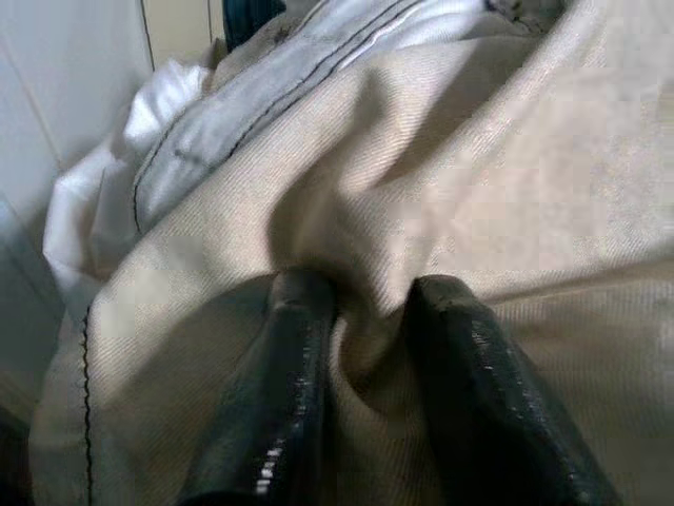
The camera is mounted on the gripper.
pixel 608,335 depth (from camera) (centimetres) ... 8.8
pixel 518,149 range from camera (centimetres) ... 11.1
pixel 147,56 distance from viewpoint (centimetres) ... 38.9
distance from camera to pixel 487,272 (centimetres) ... 10.5
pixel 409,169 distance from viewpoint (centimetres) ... 9.9
